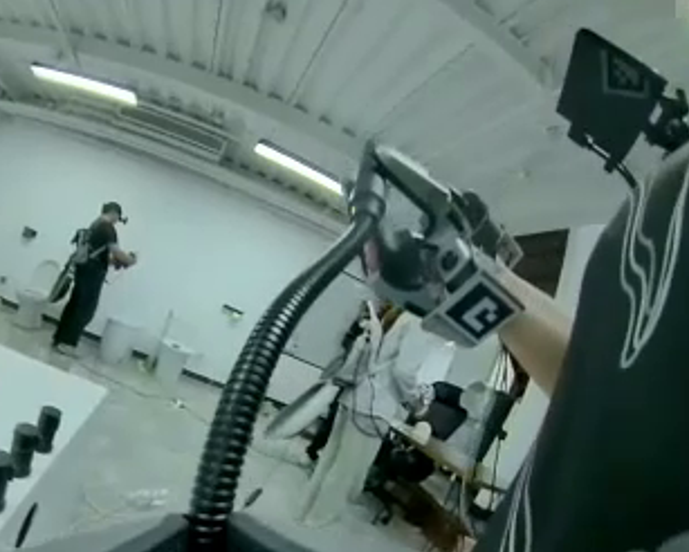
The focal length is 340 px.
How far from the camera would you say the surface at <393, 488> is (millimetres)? 2519 millimetres
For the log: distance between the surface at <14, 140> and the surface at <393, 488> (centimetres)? 566.4 centimetres
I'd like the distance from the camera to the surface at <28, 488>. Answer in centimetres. 27.8 centimetres
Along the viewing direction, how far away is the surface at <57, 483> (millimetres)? 418 millimetres
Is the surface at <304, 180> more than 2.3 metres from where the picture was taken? Yep
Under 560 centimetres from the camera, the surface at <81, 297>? Yep
